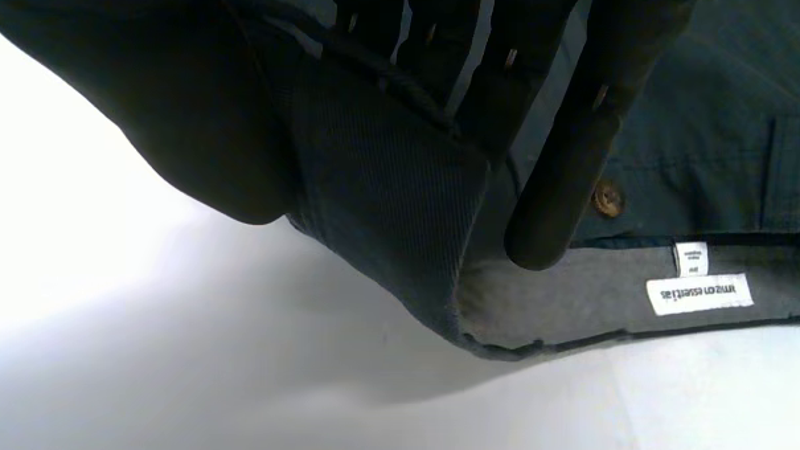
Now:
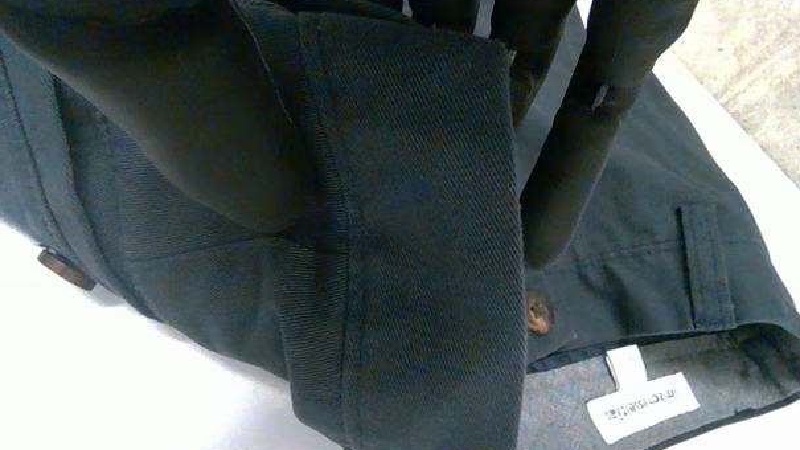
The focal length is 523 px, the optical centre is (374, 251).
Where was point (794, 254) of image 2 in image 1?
out of view
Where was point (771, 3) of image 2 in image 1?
out of view
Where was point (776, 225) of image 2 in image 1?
out of view
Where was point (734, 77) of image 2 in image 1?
out of view
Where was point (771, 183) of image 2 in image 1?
out of view
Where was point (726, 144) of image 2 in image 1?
out of view
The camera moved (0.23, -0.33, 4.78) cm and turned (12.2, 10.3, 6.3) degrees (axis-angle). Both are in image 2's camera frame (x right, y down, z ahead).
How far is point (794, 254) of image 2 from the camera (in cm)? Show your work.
Match in image 1: out of view, so can't triangulate
Estimated depth ≈ 47.3 cm
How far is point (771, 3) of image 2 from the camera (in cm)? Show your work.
Match in image 1: out of view, so can't triangulate
Estimated depth ≈ 56.6 cm
